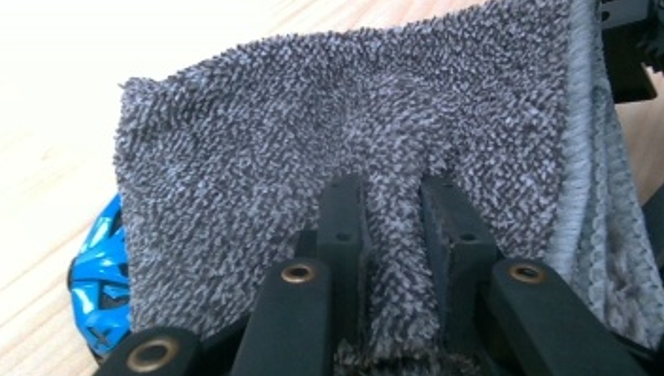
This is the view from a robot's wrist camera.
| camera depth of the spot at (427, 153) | 10.3 cm |
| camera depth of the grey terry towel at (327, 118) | 12.4 cm |
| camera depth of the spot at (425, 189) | 9.2 cm |
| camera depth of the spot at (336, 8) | 23.4 cm |
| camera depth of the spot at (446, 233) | 7.6 cm |
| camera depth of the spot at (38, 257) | 16.3 cm |
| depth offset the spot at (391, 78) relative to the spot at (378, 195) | 3.6 cm |
